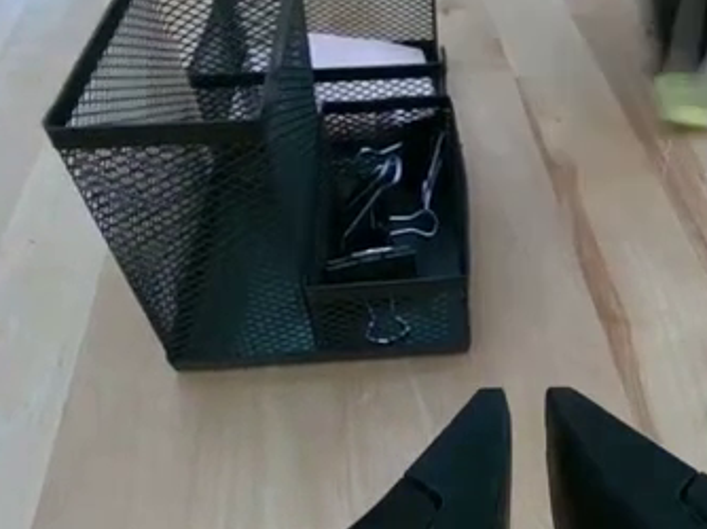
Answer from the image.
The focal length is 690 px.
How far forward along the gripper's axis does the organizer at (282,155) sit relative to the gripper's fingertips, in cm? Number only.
9.9
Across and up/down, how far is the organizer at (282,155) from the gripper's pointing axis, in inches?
2.4 left / 1.0 up
